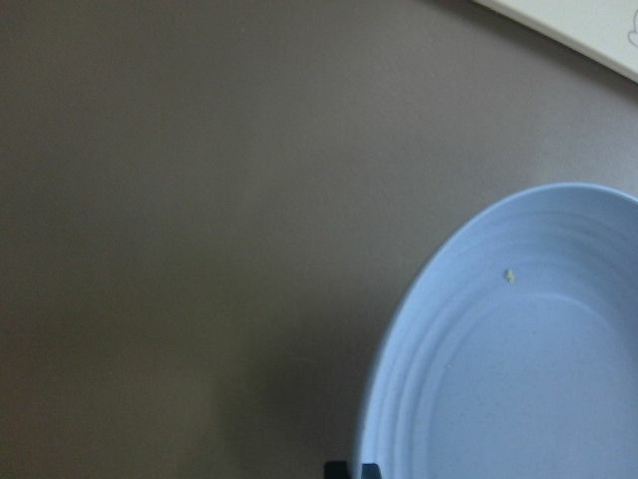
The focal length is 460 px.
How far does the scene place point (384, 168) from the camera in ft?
0.86

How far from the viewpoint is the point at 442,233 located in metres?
0.27

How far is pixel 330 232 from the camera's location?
24.7cm

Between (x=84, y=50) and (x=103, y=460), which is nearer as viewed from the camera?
(x=103, y=460)

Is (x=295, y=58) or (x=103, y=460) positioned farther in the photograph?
(x=295, y=58)

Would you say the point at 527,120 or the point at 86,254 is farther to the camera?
the point at 527,120

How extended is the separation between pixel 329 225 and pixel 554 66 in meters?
0.20

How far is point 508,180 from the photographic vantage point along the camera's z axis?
29.0 cm

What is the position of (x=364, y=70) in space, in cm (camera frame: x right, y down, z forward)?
(2.6, -9.9, 26.7)

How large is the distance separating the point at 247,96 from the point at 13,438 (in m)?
0.19

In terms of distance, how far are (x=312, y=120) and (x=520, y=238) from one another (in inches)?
4.85

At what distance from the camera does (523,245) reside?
7.91 inches

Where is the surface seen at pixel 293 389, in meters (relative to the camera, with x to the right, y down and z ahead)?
(-0.013, 0.073, 0.230)

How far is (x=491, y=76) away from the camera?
0.30 meters

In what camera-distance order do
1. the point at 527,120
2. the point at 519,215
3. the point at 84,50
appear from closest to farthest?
1. the point at 519,215
2. the point at 84,50
3. the point at 527,120

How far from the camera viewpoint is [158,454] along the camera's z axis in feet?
0.68

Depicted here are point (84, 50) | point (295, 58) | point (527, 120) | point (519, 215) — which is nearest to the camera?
point (519, 215)

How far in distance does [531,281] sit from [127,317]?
0.600ft

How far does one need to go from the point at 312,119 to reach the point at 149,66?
0.09m

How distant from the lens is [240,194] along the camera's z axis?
0.769 feet

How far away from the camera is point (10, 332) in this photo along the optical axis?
0.634 feet

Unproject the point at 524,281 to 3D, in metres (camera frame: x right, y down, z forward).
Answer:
(0.091, 0.018, 0.207)

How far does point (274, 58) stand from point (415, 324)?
0.531 ft
